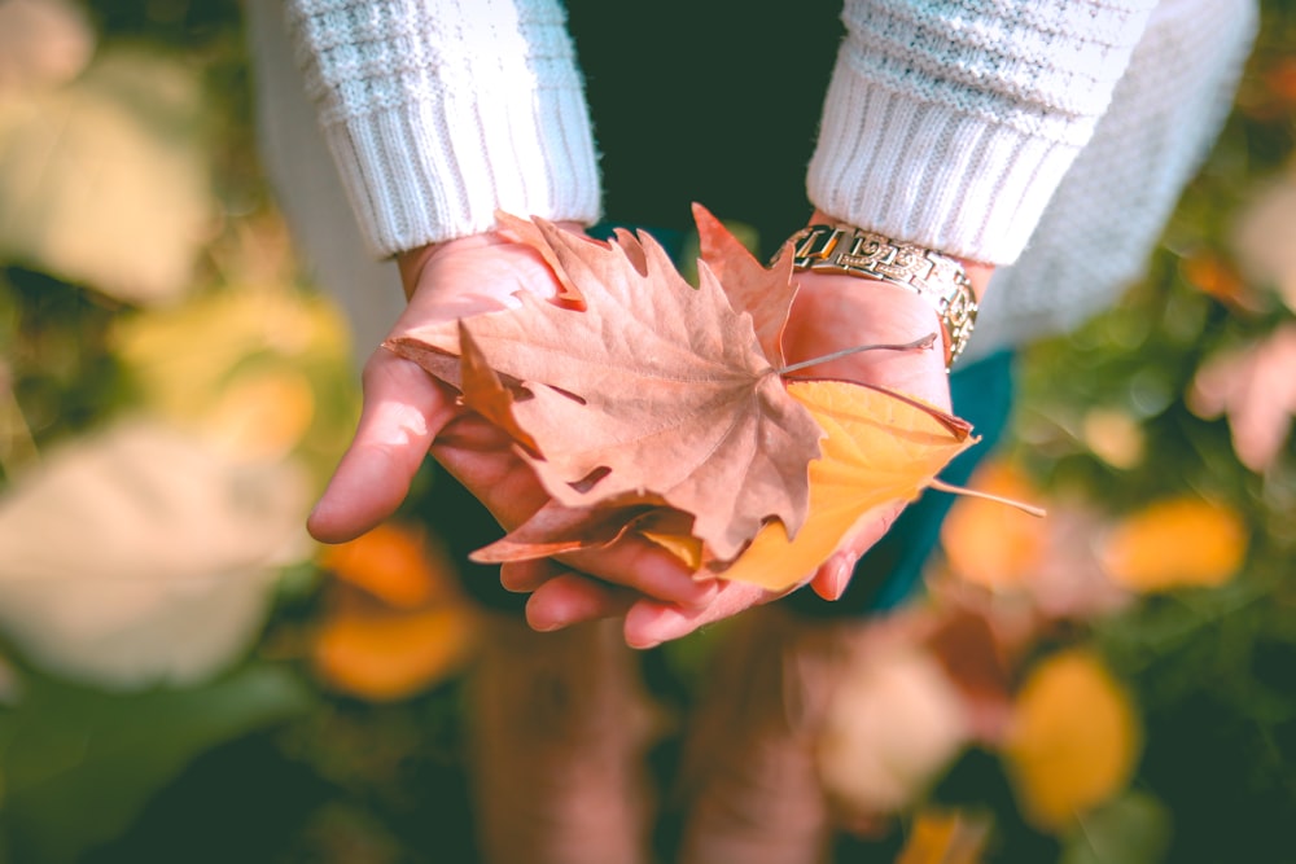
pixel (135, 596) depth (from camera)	686 mm
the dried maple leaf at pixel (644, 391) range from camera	430 mm
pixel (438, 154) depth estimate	459 mm
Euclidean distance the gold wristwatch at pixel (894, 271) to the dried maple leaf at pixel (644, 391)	101 mm
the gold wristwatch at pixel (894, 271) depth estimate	470 mm
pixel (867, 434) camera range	427 mm
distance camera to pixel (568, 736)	686 mm
